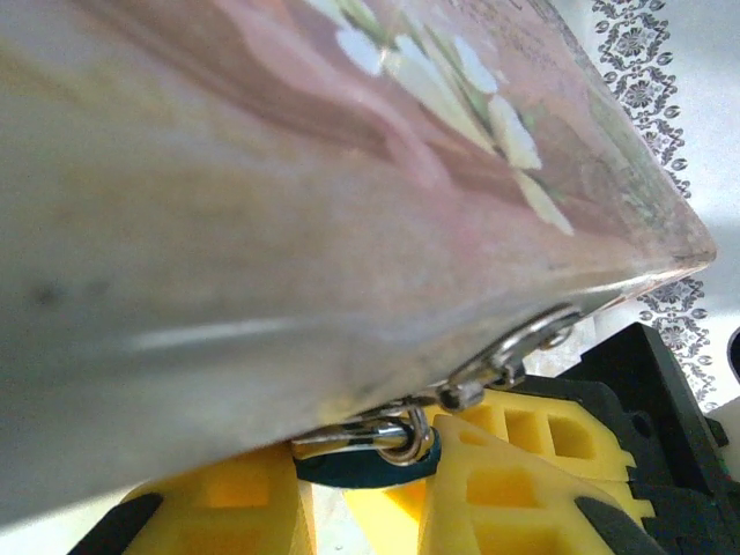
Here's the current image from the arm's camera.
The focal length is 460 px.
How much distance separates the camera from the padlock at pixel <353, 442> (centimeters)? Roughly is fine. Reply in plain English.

The padlock at pixel <353, 442> lies at roughly 7 centimeters from the camera.

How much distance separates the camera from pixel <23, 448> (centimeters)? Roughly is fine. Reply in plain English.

Pixel <23, 448> lies at roughly 4 centimeters from the camera.

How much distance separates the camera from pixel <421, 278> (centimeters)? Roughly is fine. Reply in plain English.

Pixel <421, 278> lies at roughly 6 centimeters from the camera.

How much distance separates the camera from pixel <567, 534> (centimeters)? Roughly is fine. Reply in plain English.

Pixel <567, 534> lies at roughly 6 centimeters from the camera.

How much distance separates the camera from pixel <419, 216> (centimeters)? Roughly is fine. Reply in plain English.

Pixel <419, 216> lies at roughly 7 centimeters from the camera.

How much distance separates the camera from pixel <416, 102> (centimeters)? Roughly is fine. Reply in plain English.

Pixel <416, 102> lies at roughly 8 centimeters from the camera.

